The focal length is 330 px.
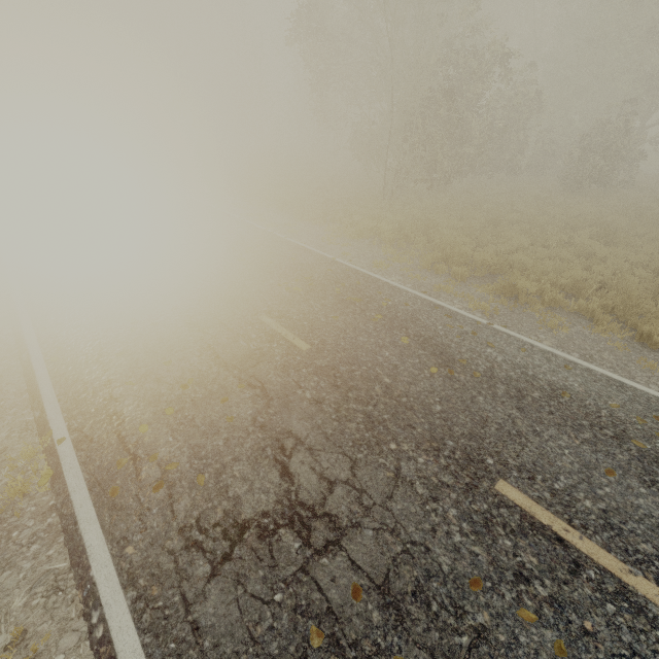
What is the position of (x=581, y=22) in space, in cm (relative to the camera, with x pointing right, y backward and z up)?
(1690, -2212, 2064)

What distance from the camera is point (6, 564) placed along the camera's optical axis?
10.9 ft

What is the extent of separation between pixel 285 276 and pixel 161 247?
437 centimetres

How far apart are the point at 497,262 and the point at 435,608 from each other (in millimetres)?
8864

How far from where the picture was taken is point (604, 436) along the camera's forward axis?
4551 millimetres

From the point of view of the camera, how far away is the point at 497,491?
3.80 metres

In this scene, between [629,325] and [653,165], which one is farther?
[653,165]

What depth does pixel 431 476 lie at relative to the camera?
3.95 m

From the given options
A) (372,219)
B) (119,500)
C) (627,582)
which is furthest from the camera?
(372,219)

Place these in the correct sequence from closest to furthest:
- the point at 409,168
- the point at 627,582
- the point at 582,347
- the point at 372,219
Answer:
the point at 627,582, the point at 582,347, the point at 372,219, the point at 409,168

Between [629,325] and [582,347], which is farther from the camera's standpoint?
[629,325]

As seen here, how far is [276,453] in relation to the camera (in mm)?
4188

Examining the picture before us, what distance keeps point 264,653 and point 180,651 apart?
69 cm

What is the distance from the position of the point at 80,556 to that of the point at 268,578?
1934 millimetres

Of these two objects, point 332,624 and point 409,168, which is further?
point 409,168

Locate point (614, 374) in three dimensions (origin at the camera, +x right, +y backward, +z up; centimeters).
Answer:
(502, -580, -79)

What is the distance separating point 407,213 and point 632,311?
30.1ft

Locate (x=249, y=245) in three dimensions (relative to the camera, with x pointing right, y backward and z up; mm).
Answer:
(-2539, -10484, 2670)

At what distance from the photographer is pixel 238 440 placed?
14.3 ft

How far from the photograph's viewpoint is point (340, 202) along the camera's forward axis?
606 inches

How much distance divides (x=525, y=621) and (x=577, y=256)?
11696mm

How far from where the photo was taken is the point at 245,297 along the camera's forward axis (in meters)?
7.55

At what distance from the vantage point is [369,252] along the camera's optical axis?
1088 centimetres
